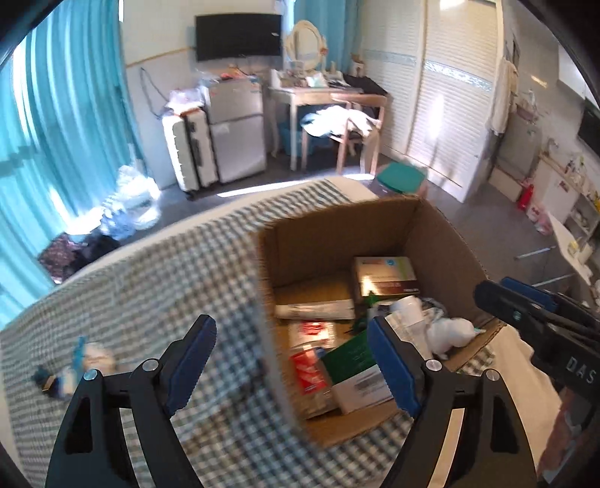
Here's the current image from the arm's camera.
Of the spot at pixel column 199, row 404 and the spot at pixel column 320, row 80, the lower depth value goes to the spot at pixel column 199, row 404.
The scene depth at the spot at pixel column 109, row 319 is 321 millimeters.
distance from the spot at pixel column 109, row 319 to the cardboard box at column 443, row 240 is roughly 581 millimeters
From the camera's viewpoint, the closer of the cardboard box at column 443, row 240 and the spot at pixel column 244, row 183 is the cardboard box at column 443, row 240.
Checking the spot at pixel column 336, row 387 against the spot at pixel column 242, row 286, the farther from the camera turns out to be the spot at pixel column 242, row 286.
By my estimate, the spot at pixel column 426, row 107 is 1504 millimeters from the camera.
From the spot at pixel column 426, row 107 to the spot at pixel column 242, row 286 it is 2236 millimeters.
